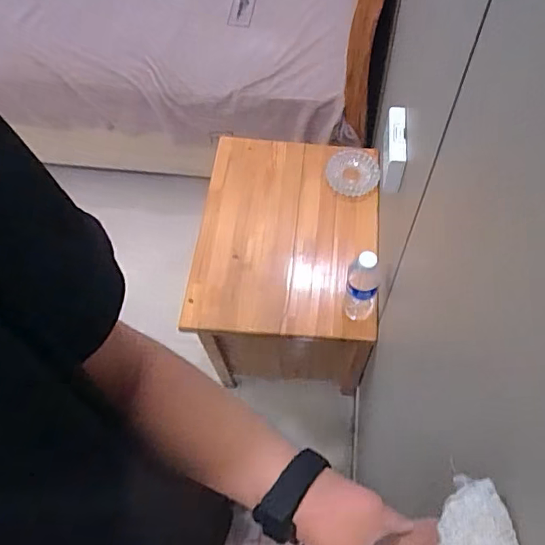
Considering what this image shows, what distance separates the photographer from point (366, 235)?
1.212 meters

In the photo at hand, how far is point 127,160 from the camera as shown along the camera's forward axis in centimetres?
204.7

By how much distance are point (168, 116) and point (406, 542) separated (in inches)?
63.36

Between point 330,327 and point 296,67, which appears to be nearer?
point 330,327

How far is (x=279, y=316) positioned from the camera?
1133mm

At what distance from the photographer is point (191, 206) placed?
2.057m

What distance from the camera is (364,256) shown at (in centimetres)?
90.9

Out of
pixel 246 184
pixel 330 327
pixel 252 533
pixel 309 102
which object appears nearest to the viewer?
pixel 252 533

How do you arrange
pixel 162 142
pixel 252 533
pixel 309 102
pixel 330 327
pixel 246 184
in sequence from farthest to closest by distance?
pixel 162 142, pixel 309 102, pixel 246 184, pixel 330 327, pixel 252 533

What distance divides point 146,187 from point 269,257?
3.551 feet

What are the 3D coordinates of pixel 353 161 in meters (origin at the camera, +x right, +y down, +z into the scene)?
(0.209, -0.294, 1.299)

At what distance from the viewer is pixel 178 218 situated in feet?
6.720

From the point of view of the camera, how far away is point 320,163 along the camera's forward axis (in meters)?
1.324

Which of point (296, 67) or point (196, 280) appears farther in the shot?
point (296, 67)

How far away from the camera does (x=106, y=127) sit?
1.841 m

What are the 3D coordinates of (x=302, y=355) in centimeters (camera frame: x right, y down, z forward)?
(7.0, 18.4, 118.0)

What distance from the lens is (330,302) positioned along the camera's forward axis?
1133mm

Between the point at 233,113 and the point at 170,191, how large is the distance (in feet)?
1.808

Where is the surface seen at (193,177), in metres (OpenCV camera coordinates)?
(-0.322, -0.396, 2.128)

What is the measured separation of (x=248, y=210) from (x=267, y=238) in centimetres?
9.2

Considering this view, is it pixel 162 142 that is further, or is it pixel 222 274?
pixel 162 142

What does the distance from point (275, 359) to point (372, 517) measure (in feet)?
2.631

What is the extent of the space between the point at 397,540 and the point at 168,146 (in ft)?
5.607
